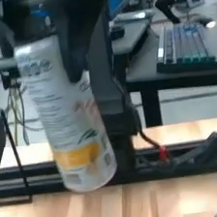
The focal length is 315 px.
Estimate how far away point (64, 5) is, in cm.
25.6
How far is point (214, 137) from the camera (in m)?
0.498
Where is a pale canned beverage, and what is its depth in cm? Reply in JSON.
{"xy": [61, 117], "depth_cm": 28.4}
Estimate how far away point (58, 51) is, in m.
0.274
